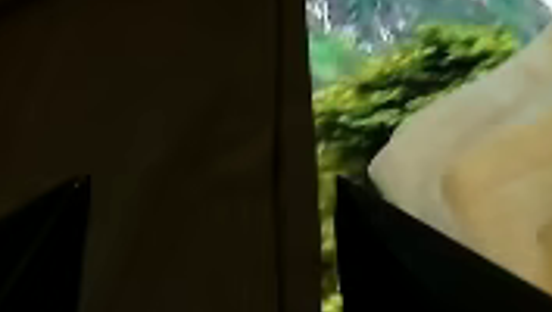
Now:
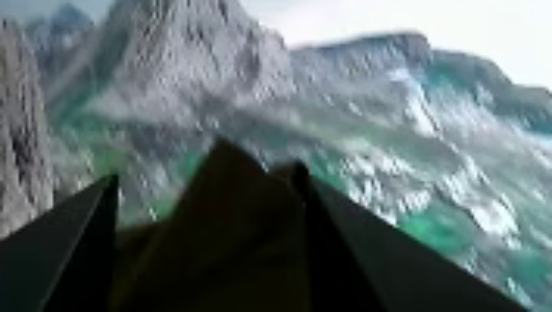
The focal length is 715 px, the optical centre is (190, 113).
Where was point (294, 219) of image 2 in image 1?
moved
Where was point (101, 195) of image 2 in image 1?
on the gripper
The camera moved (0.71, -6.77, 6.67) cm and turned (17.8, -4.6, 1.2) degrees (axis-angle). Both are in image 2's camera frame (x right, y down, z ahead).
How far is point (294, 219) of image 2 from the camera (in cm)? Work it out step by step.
In image 1: it moved, so can't triangulate
Depth ≈ 16.2 cm
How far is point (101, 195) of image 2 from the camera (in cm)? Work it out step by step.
In image 1: it moves with the camera, so can't triangulate
Depth ≈ 15.1 cm
